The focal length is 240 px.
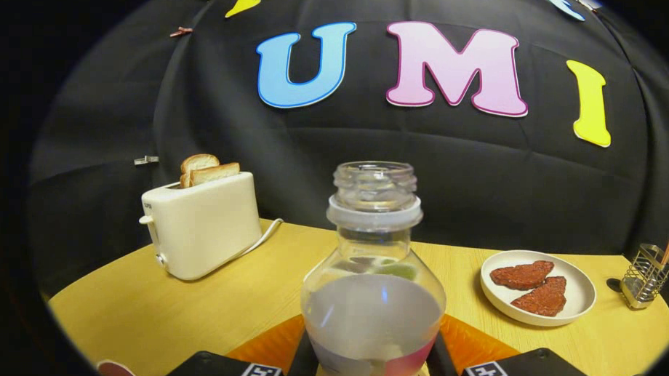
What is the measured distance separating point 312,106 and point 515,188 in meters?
0.551

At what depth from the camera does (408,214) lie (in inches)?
3.08

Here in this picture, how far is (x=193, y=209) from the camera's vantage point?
320 mm

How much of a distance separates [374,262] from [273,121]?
63.6cm

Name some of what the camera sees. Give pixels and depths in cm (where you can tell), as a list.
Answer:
- white toaster (202,223): 33.6 cm
- wire holder (645,277)
- yellow wooden table (195,307): 25.4 cm
- white plate (577,300)

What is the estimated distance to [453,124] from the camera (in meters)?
0.470

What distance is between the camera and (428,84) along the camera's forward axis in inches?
18.69

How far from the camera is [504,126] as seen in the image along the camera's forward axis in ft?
1.394

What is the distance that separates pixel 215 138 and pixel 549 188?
99.0cm

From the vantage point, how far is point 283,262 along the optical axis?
0.388m

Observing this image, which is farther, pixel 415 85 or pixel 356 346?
pixel 415 85

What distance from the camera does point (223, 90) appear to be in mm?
692

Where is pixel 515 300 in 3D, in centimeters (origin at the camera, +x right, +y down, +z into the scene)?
(22.4, 16.0, 20.3)

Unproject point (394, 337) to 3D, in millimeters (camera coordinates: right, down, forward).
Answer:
(20, 62, 69)

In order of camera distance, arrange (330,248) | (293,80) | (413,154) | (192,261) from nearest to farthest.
(192,261), (330,248), (413,154), (293,80)

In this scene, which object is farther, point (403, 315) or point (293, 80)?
point (293, 80)

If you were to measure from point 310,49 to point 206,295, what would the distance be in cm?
69.0

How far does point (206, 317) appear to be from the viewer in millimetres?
236
